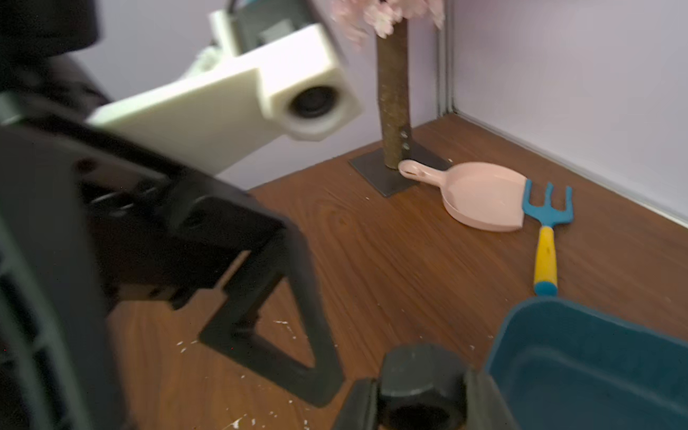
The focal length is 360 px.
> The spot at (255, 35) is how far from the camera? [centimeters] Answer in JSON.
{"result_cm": 14.0}
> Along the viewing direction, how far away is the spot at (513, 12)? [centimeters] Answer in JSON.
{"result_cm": 57.0}
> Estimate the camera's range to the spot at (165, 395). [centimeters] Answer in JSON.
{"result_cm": 41.3}
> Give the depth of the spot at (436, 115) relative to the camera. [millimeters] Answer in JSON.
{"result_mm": 829}
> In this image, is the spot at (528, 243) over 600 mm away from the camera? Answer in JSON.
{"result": false}
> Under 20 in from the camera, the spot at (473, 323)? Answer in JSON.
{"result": true}
